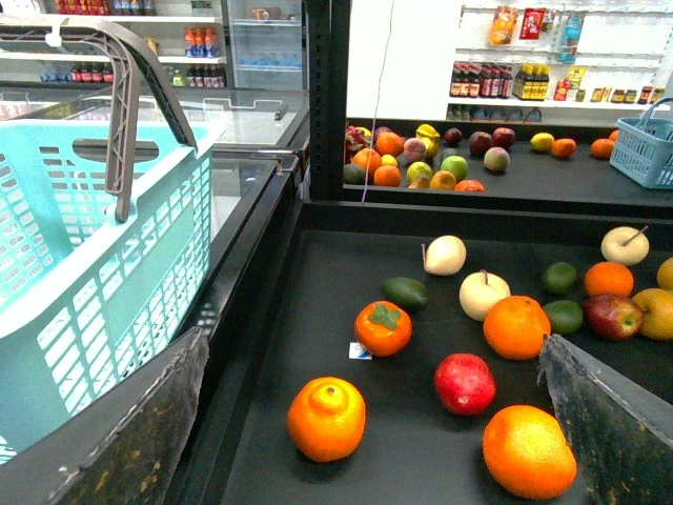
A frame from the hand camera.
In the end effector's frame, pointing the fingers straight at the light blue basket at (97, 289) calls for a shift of 17.0cm left and 9.1cm down.
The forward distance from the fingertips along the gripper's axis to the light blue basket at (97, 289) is 15.6cm.
